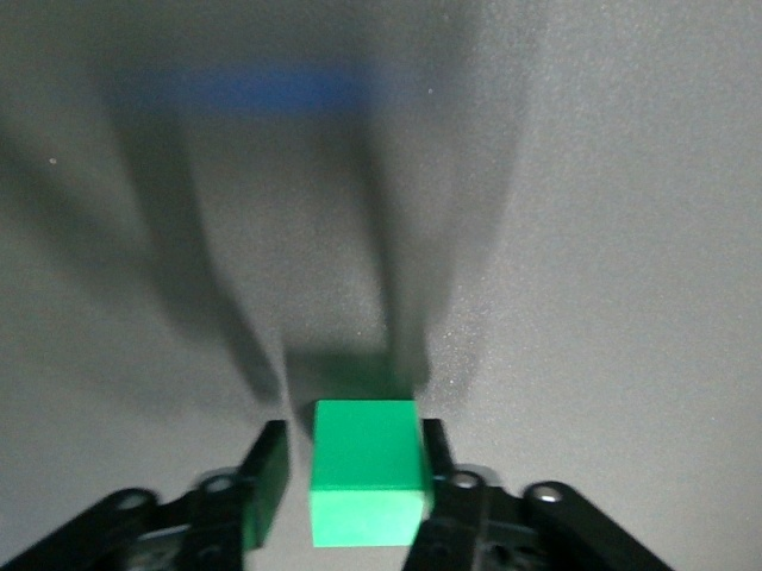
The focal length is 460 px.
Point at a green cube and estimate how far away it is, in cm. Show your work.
Pixel: (369, 490)
Opposite edges: (369, 401), (369, 545)
Apparent span = 545 - 401 = 144 px
Actual span ≈ 4.5 cm
Depth = focal length × actual span / apparent span = 460 × 4.5 / 144 = 14.4 cm
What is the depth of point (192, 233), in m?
0.121
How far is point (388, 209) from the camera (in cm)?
11.9
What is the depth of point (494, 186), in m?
0.117
